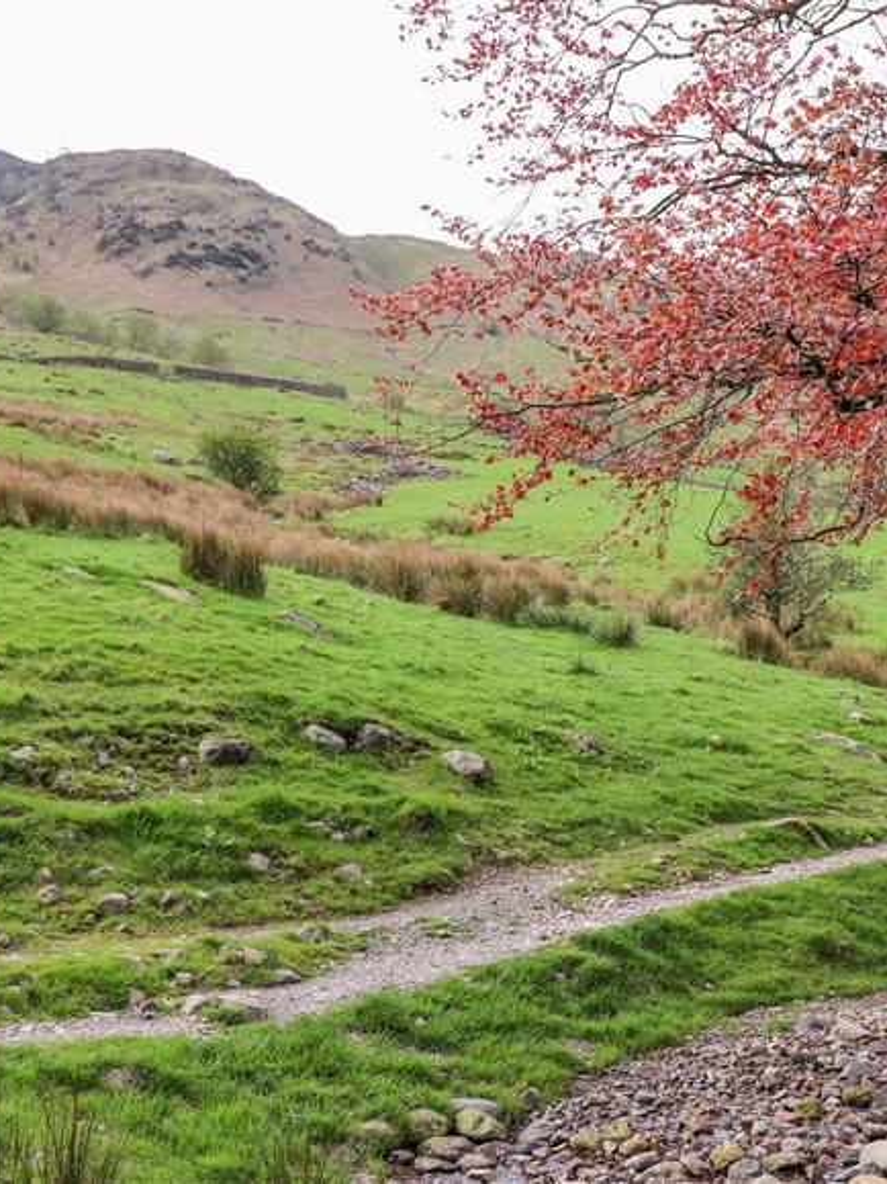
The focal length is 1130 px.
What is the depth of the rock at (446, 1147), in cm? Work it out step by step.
Endpoints: (423, 1142), (469, 1152)
True size ≈ 29.3 cm
Size in pixels = √((469 - 423)² + (1152 - 1142)²) = 47 px
Distance from the camera = focal length · true size / size in pixels = 1130 · 29.3 / 47 = 704.4 cm
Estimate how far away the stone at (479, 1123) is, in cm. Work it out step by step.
Endpoints: (453, 1118), (504, 1134)
True size ≈ 34.1 cm
Size in pixels = √((504 - 453)² + (1134 - 1118)²) = 53 px
Distance from the camera = focal length · true size / size in pixels = 1130 · 34.1 / 53 = 727.0 cm
